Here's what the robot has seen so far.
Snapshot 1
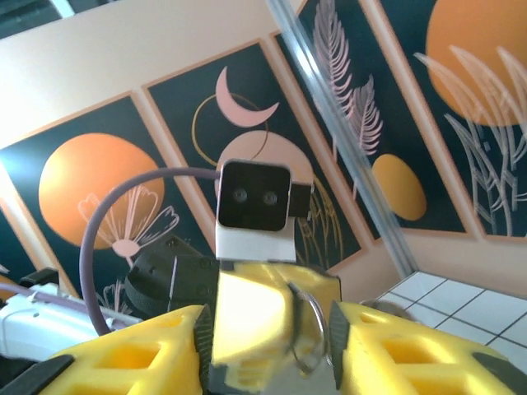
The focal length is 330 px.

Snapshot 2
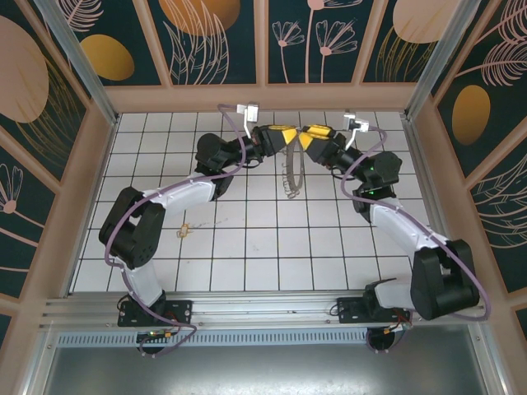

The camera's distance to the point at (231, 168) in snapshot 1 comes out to 19.2 cm.
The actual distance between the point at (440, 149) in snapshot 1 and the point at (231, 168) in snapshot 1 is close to 55.9 cm.
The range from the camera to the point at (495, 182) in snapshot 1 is 54.6 cm.
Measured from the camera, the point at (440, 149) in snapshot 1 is 61.5 cm away.
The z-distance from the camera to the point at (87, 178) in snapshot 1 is 72.7 cm.
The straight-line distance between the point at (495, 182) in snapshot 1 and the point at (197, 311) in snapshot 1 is 62.1 cm.
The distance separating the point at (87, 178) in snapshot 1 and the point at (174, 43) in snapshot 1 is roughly 37.9 cm.
